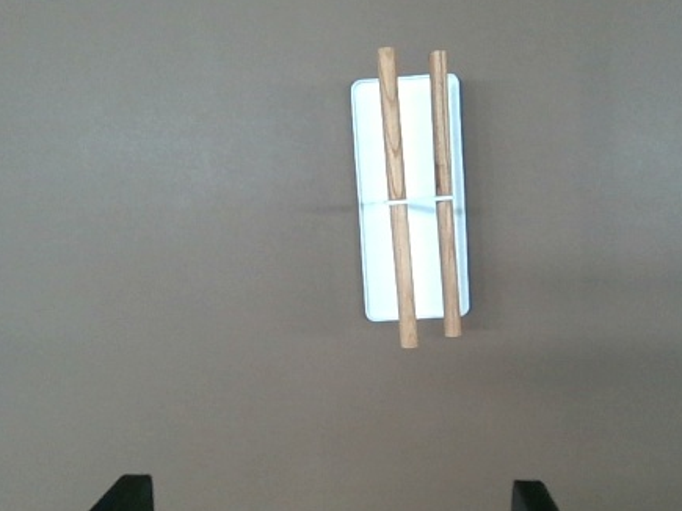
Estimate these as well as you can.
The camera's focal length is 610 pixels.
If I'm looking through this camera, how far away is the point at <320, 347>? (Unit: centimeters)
approx. 63.5 cm

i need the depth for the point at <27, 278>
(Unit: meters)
approx. 0.652 m

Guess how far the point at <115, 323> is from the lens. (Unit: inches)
approx. 25.5 in

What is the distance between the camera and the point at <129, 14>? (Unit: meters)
approx. 0.621 m

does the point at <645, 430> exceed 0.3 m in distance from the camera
yes

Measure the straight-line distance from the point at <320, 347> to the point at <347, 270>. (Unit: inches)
approx. 3.4 in

